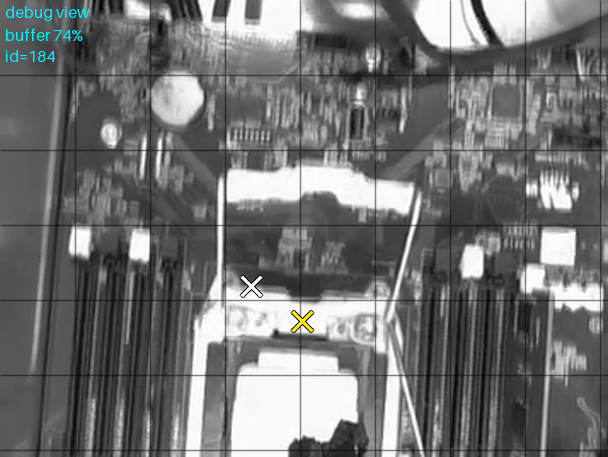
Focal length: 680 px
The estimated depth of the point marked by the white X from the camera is 24.9 cm.
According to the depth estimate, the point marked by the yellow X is 24.5 cm from the camera.
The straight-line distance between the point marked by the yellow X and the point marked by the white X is 2.3 cm.
